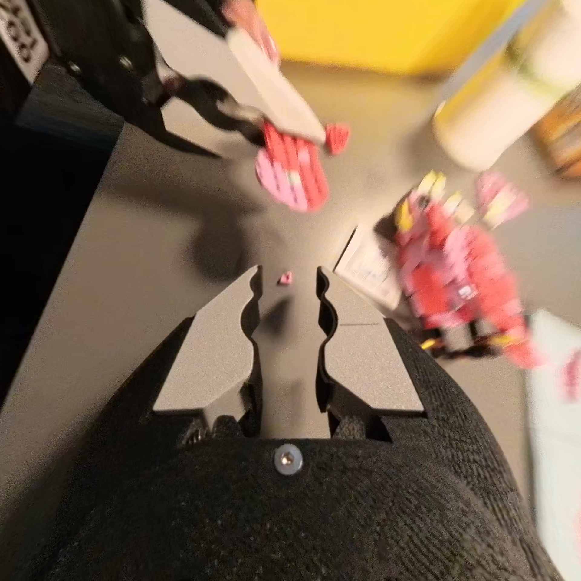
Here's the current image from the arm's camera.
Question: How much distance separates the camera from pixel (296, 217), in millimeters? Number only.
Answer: 188

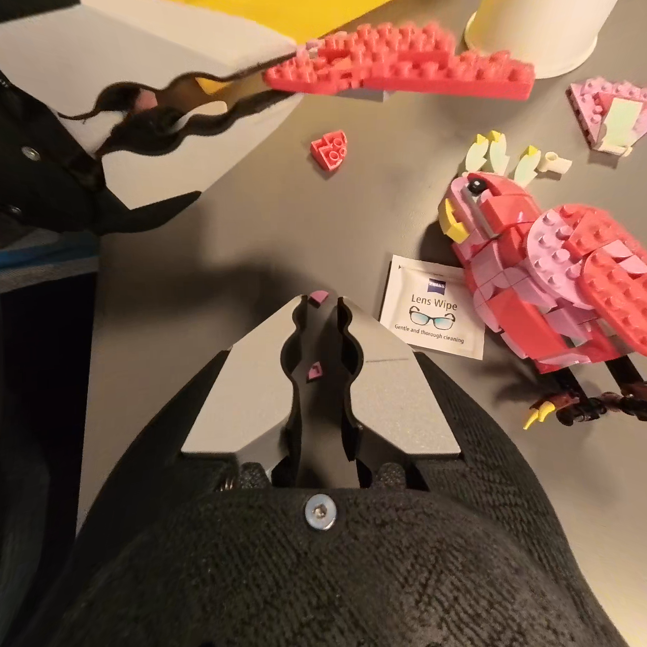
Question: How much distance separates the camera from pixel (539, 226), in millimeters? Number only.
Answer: 114

